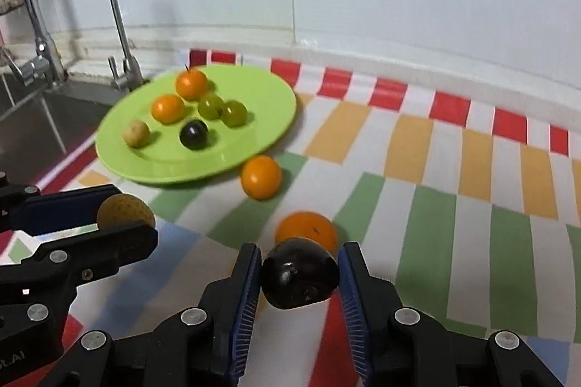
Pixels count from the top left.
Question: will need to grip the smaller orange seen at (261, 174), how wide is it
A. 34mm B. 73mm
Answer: A

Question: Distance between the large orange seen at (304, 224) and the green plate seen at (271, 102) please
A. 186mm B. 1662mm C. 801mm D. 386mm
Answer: A

